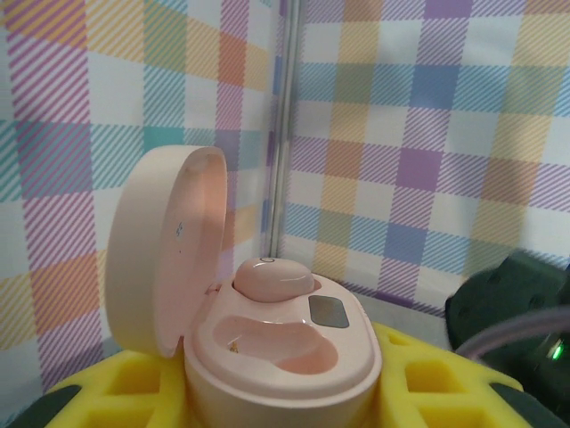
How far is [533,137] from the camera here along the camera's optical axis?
26.63 inches

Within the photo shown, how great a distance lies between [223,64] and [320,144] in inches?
12.51

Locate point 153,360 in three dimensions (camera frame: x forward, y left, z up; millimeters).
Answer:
(68, 25, -28)

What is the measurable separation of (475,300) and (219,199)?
182mm

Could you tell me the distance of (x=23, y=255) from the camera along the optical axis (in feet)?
1.33

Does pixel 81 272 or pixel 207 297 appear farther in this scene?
pixel 81 272

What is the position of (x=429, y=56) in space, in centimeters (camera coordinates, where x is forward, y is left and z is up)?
(73.1, -31.6, 33.4)

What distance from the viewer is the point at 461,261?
774mm

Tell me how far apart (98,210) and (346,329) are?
0.49m

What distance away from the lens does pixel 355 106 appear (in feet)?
2.69

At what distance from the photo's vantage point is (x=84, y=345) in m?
0.50

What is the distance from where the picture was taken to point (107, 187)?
1.609 ft

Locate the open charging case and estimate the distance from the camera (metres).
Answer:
(268,344), 0.071 metres

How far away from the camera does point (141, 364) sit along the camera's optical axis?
0.223 ft

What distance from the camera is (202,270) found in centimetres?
9.3

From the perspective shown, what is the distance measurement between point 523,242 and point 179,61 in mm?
746

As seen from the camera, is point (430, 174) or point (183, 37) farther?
point (430, 174)

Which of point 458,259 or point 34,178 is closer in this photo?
point 34,178
